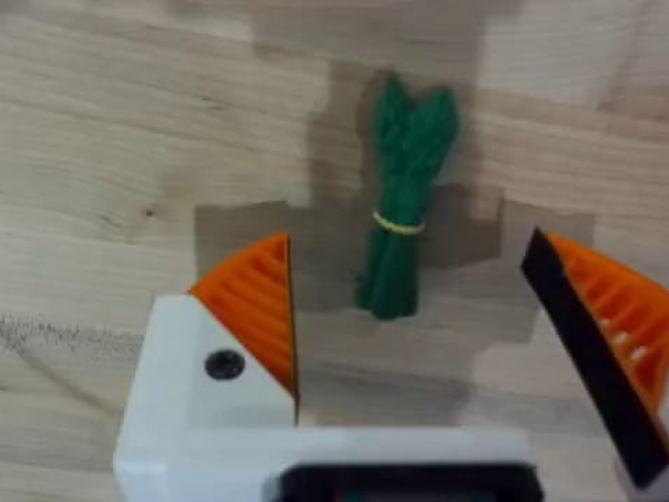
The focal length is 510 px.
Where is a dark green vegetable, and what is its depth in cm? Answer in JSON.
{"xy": [406, 195], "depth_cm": 15.1}
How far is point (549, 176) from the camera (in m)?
0.158
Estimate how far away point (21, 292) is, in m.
0.177
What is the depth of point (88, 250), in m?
0.170
